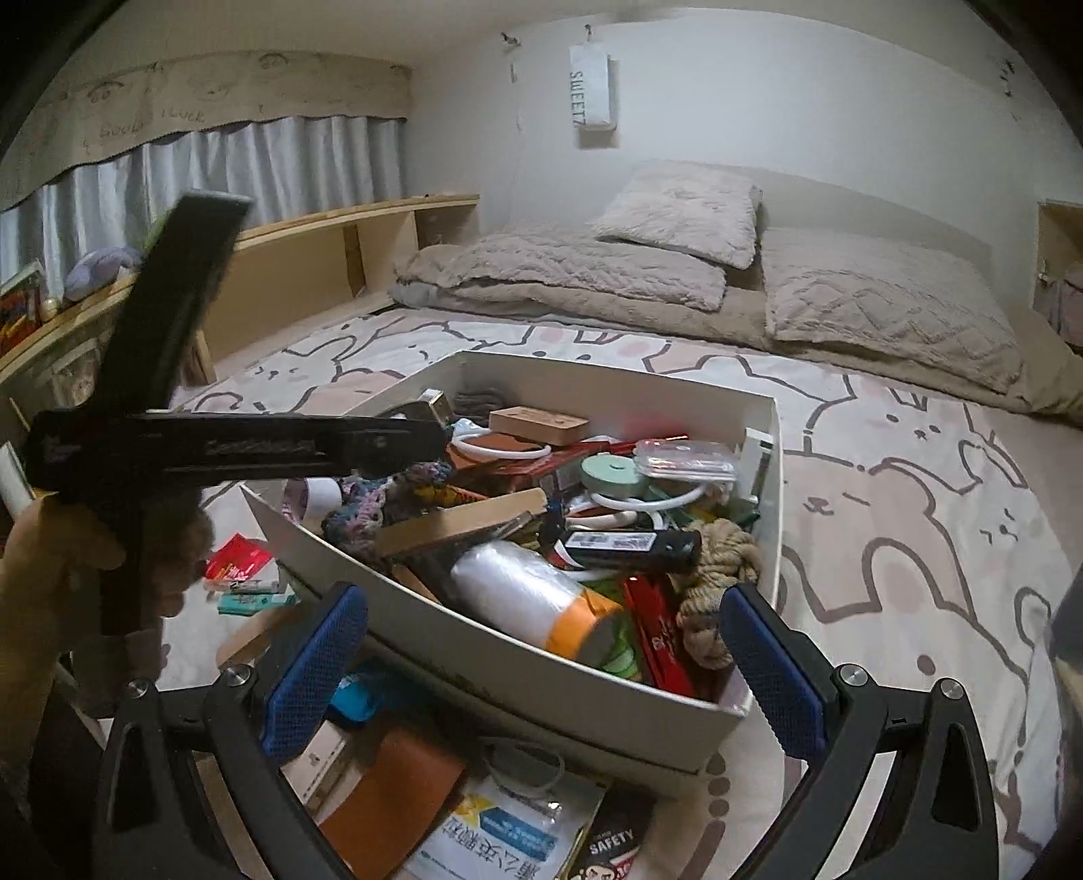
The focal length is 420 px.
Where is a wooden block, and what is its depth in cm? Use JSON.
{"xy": [528, 423], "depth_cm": 34.4}
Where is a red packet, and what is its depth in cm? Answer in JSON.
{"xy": [242, 557], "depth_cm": 31.5}
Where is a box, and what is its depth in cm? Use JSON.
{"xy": [633, 722], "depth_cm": 12.9}
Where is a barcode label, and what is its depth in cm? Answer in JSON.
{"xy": [637, 542], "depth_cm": 20.1}
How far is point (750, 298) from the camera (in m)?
0.767
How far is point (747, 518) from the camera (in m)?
0.239
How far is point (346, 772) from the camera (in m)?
0.168
